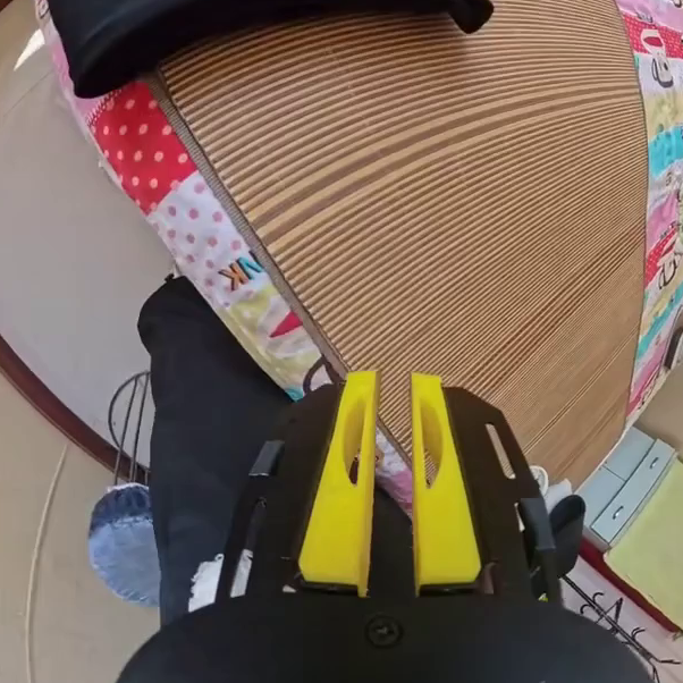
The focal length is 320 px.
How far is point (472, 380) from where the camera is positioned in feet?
1.73

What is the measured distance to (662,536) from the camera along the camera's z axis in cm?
128.1

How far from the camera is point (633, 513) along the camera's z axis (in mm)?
1484

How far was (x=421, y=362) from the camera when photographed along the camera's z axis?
46.7 centimetres
